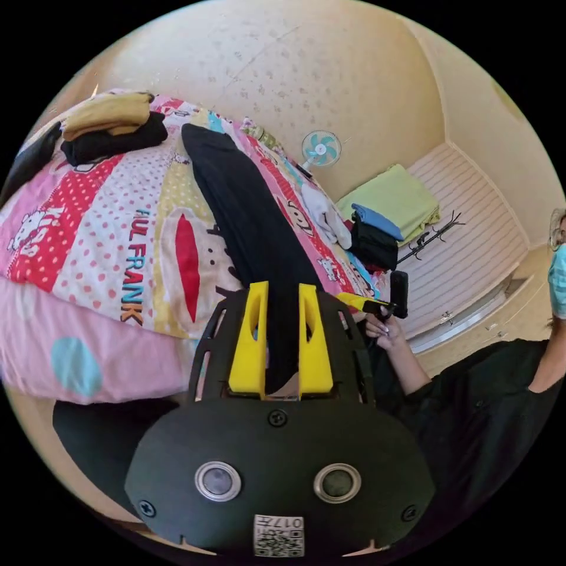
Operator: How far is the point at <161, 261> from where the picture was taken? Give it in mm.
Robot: Approximately 169 millimeters
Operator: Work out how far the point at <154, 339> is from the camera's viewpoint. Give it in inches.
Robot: Approximately 5.2 inches
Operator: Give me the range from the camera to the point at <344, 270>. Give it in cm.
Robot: Approximately 60.2 centimeters
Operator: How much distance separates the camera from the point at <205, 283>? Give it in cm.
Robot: Approximately 19.8 centimeters
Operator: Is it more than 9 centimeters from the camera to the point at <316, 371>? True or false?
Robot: False
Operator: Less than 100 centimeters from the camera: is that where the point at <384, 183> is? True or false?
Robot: False
